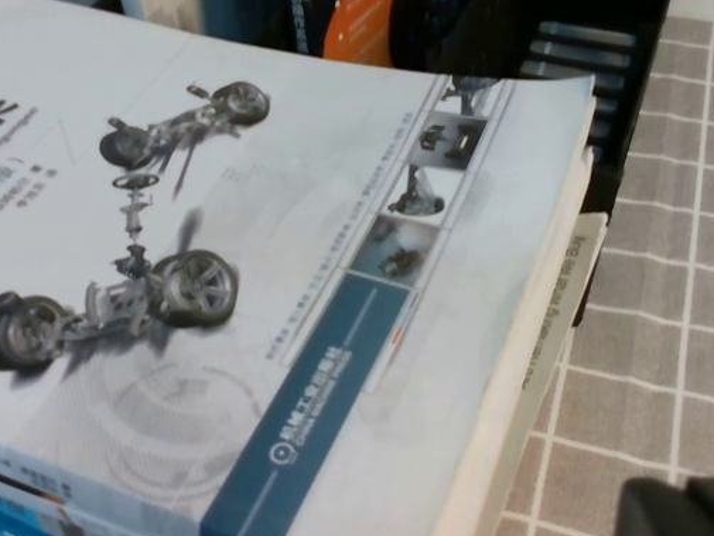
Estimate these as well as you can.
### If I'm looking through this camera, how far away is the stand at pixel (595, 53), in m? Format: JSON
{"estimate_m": 0.552}

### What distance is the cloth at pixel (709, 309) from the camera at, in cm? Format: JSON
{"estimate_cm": 40.6}

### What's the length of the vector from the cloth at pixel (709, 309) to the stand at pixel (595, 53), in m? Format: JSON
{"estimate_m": 0.212}

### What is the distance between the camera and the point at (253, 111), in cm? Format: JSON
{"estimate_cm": 31.4}

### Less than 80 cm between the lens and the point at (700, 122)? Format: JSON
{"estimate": true}

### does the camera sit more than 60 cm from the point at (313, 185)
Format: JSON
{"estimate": false}

